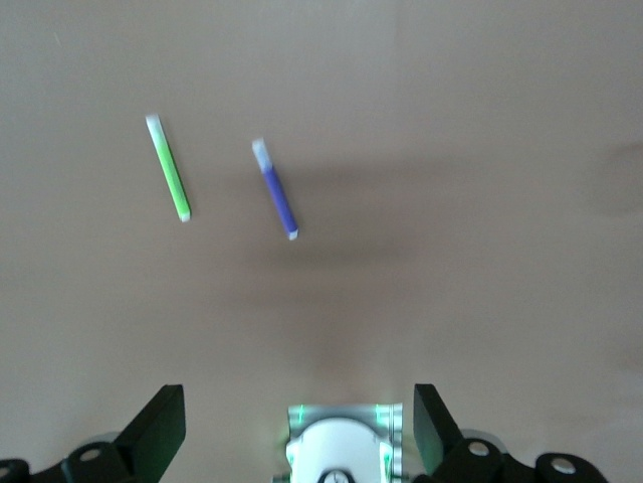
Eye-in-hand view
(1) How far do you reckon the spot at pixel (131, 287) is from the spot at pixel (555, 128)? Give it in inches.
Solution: 23.8 in.
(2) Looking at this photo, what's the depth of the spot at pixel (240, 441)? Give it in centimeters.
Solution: 68.2 cm.
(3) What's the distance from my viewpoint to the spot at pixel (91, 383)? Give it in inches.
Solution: 25.4 in.
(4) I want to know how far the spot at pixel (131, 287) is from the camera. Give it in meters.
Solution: 0.569 m.
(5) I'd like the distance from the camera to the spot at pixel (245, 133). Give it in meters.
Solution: 0.477 m.
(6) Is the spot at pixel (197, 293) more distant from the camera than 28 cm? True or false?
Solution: True.
